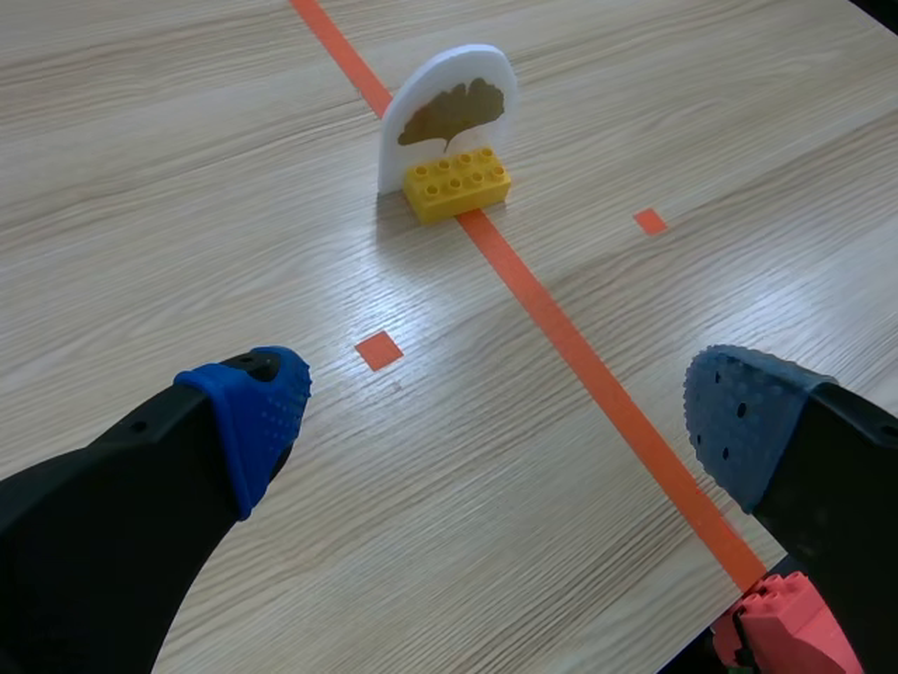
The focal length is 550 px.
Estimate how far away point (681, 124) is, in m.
0.447
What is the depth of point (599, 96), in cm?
44.9
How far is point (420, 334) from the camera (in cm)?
32.3
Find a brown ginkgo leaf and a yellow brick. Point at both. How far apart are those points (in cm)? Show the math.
Brown ginkgo leaf: at (463, 108), depth ≈ 32.6 cm
Yellow brick: at (469, 181), depth ≈ 35.6 cm
Difference across the image ≈ 3.5 cm
Depth difference = 35.6 - 32.6 = 3.0 cm
Total distance = √(difference across the image² + depth difference²) = √(3.5² + 3.0²) = 4.6 cm
